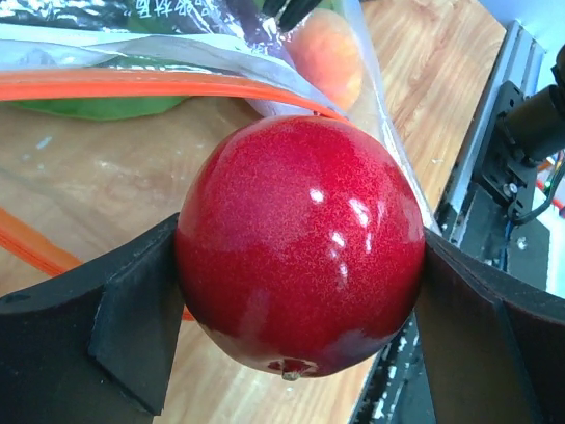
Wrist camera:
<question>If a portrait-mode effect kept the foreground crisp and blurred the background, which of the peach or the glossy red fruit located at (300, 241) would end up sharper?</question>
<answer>the glossy red fruit</answer>
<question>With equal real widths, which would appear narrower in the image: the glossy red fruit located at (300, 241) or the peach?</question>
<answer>the peach</answer>
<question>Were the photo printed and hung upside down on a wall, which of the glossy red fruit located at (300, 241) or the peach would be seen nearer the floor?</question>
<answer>the peach</answer>
